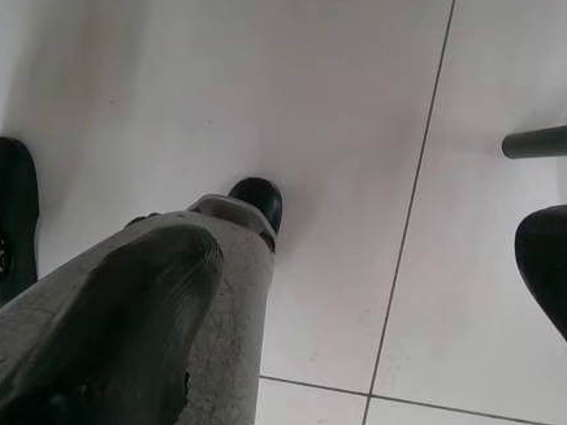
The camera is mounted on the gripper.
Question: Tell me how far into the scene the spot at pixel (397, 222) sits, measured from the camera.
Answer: The camera is 24.8 in from the spot at pixel (397, 222).

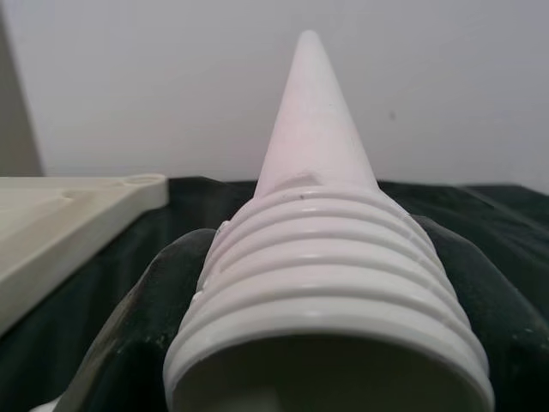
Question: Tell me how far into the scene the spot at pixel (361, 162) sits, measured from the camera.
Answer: The camera is 3.8 in from the spot at pixel (361, 162).

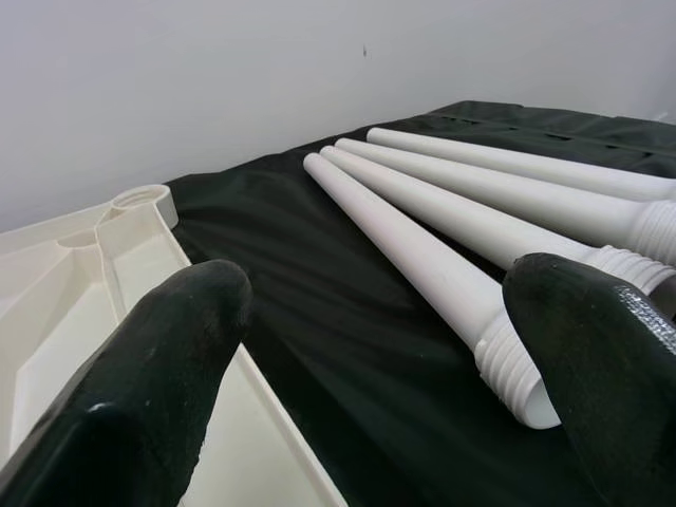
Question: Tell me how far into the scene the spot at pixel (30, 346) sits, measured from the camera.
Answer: The camera is 12.4 in from the spot at pixel (30, 346).

